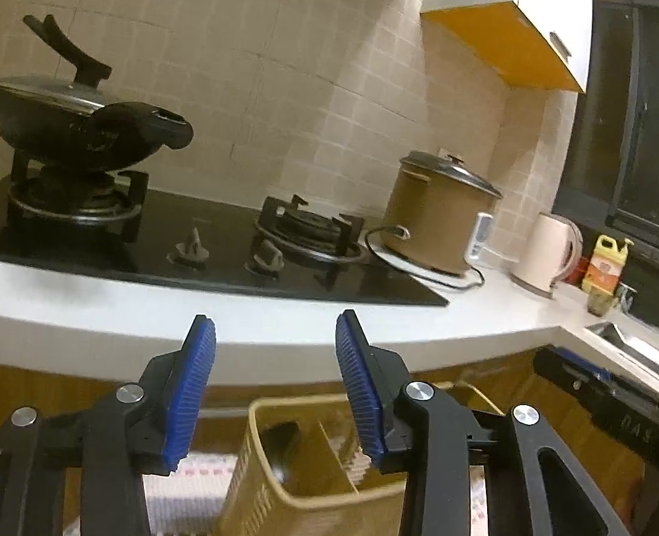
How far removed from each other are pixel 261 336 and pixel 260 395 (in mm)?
67

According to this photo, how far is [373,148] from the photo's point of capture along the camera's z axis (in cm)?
100.5

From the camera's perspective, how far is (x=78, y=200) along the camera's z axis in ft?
1.327

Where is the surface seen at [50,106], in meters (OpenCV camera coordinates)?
(-0.298, -0.171, 0.282)

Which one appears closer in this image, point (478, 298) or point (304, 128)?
point (478, 298)

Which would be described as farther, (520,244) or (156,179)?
(520,244)

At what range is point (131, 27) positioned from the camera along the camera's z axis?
22.46 inches

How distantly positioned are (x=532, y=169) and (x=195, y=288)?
1.235 m

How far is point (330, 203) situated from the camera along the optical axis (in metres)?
1.008

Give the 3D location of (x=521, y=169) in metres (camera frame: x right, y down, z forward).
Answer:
(0.721, -0.339, 1.182)

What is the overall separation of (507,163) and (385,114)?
0.580m

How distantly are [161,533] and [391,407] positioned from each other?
25.0 cm

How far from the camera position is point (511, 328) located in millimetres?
596

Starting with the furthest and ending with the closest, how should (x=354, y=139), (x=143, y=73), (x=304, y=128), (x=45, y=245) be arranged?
(x=354, y=139) → (x=304, y=128) → (x=143, y=73) → (x=45, y=245)

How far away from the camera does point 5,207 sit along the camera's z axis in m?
0.328

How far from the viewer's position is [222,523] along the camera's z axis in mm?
203

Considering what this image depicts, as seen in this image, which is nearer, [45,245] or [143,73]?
[45,245]

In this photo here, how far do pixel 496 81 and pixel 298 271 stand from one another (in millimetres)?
1180

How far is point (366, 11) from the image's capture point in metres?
0.817

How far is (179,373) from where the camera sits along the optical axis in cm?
8.8

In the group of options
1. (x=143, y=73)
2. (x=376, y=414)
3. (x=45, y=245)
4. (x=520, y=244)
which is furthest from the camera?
(x=520, y=244)

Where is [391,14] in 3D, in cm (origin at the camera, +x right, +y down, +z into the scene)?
(20.5, -71.0, 85.6)

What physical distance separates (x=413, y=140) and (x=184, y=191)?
694mm
